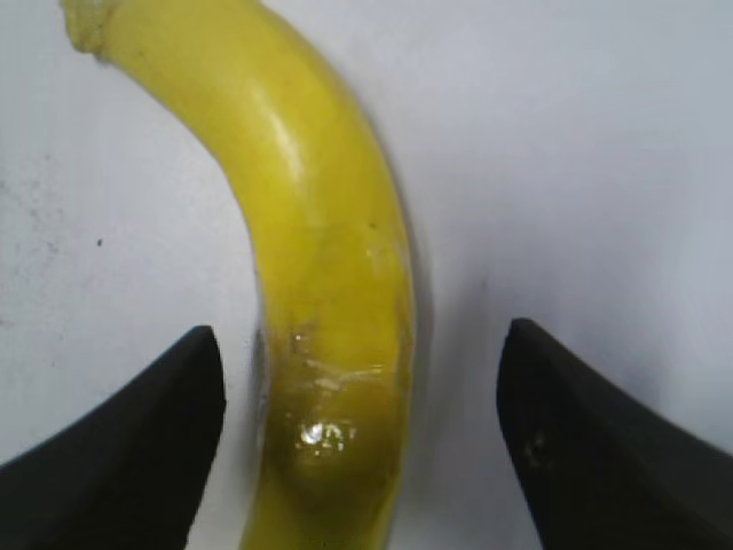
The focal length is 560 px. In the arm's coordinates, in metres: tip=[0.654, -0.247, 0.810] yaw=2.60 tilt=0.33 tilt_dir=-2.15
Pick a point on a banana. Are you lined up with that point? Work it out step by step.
Banana: pixel (328, 262)
Where the gripper would land: (363, 372)
Gap right in the picture ~ -0.006 m
Gap up in the picture ~ 0.024 m
Picture right, in the arm's axes = (cos(yaw), sin(yaw)) = (cos(2.60), sin(2.60)) = (-0.857, 0.516)
Picture up, in the arm's axes = (-sin(yaw), cos(yaw)) = (-0.516, -0.857)
Move = gap right * picture right + gap up * picture up = -0.006 * (-0.857, 0.516) + 0.024 * (-0.516, -0.857) = (-0.007, -0.024) m
Target = tip + move = (0.654, -0.247) + (-0.007, -0.024) = (0.647, -0.271) m
Length of the move = sqrt((-0.007)**2 + (-0.024)**2) = 0.025 m
Lined up (within 0.02 m)? 0.025 >= 0.02, so no
